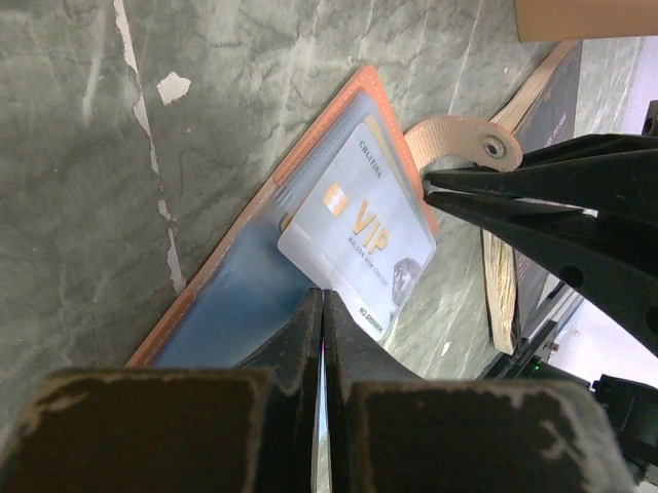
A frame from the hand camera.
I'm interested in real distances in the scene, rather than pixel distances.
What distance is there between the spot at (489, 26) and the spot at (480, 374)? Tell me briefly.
Roughly 282 millimeters.
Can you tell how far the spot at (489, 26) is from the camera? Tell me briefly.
Close to 204 millimeters.
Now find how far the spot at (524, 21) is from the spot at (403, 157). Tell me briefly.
Straight line: 128 millimeters.
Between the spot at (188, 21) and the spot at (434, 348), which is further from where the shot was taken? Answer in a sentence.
My answer is the spot at (434, 348).
